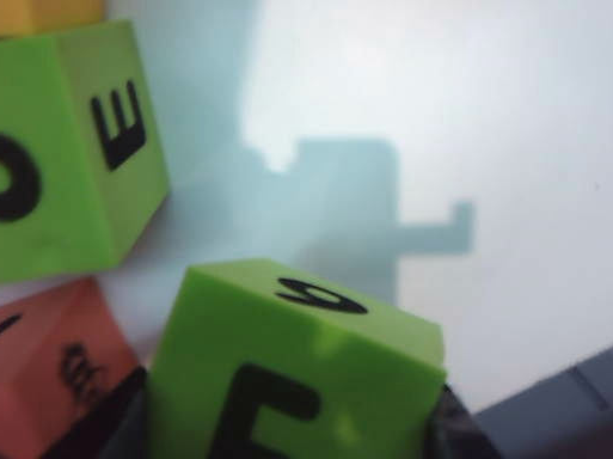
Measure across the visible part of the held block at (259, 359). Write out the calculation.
Real size: about 5.3 cm
Edge pixels: (154, 359), (443, 359)
Size in pixels = 443 - 154 = 289 px
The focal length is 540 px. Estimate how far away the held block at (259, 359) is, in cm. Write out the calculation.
Depth = focal length * real size / size in pixels = 540 * 5.3 / 289 = 9.9 cm
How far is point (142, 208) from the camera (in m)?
0.14
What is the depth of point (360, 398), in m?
0.09
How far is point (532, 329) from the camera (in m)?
0.19
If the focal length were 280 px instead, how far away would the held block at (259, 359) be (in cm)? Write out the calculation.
Depth = focal length * real size / size in pixels = 280 * 5.3 / 289 = 5.1 cm
